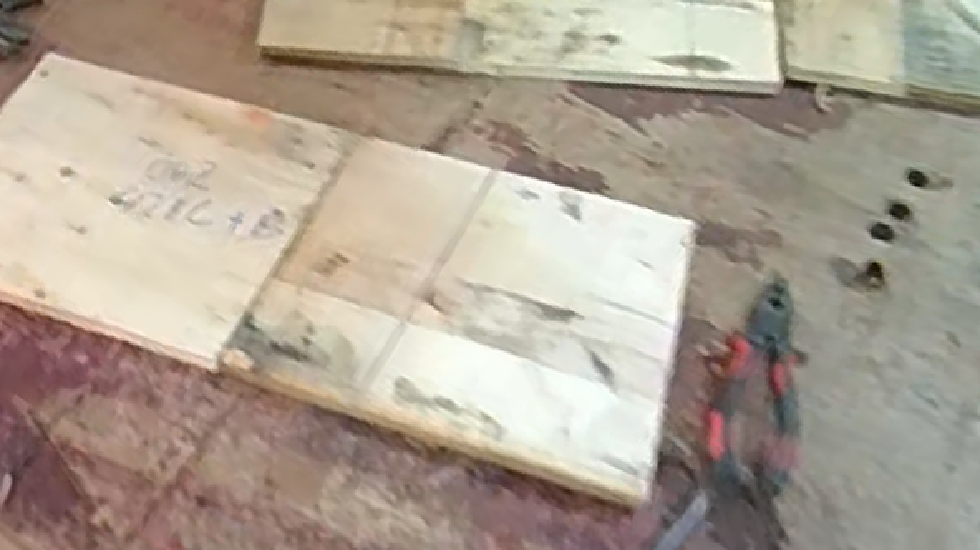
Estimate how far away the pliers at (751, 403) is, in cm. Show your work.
Edges: (777, 281), (758, 493)
Physical size across the view ~ 14.3 cm
Apparent size = sqrt((777 - 758)**2 + (493 - 281)**2) = 213 px
Focal length ~ 1110 px
Depth = focal length * physical size / apparent size = 1110 * 14.3 / 213 = 74.5 cm
